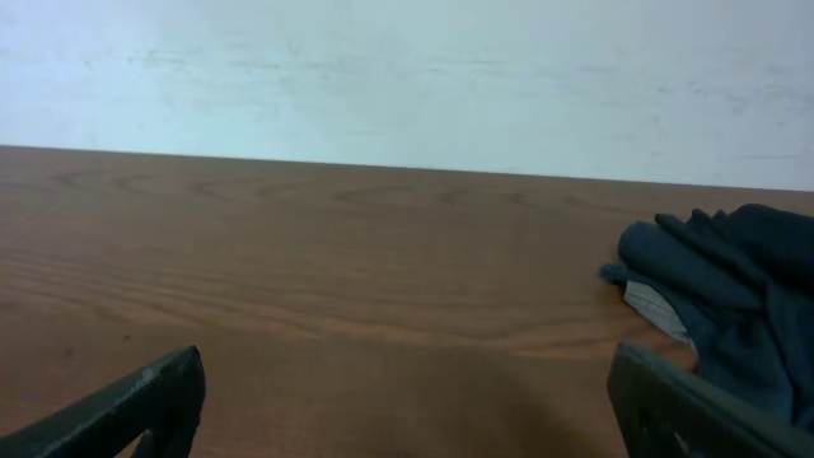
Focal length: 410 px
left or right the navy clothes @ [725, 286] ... right
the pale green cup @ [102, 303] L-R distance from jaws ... not in view
